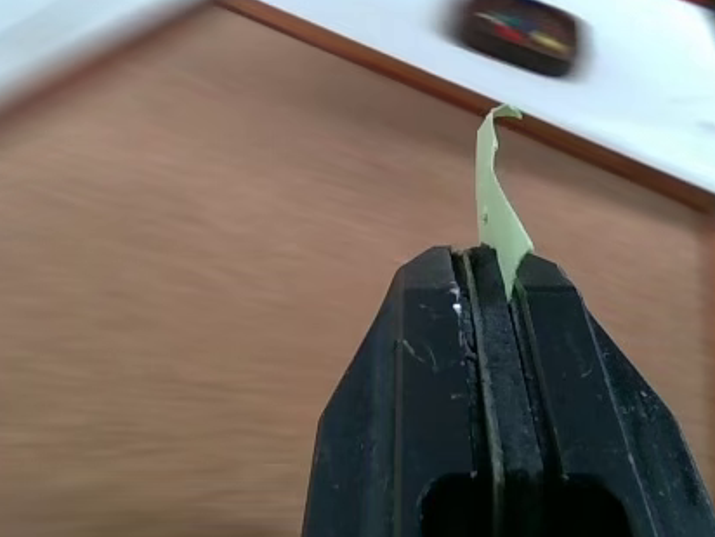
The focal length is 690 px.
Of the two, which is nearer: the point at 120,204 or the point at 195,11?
the point at 120,204

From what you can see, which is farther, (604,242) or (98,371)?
(604,242)

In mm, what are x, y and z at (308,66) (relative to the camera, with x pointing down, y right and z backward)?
(-99, -24, -332)

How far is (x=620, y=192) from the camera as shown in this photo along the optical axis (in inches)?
12.56

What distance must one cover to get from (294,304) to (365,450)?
0.515ft

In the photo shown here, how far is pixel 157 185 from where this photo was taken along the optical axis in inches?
9.54

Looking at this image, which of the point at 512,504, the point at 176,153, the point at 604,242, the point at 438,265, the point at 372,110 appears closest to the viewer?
the point at 512,504

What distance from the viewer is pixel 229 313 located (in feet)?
0.688

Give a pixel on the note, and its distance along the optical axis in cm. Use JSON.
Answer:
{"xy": [498, 205], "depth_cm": 9.7}

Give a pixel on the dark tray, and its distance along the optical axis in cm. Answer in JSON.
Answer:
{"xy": [521, 28], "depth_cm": 42.8}

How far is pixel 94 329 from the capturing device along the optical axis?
19.6 centimetres

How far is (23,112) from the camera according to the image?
253mm

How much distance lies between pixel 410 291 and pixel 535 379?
0.054 ft

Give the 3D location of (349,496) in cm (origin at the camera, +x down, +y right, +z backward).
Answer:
(1.9, -0.1, -5.9)

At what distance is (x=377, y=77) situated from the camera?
13.49 inches

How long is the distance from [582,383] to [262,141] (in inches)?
9.05

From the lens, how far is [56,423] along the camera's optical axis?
0.572 ft

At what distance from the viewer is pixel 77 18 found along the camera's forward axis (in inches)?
12.71

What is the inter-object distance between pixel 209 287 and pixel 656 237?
0.198 metres
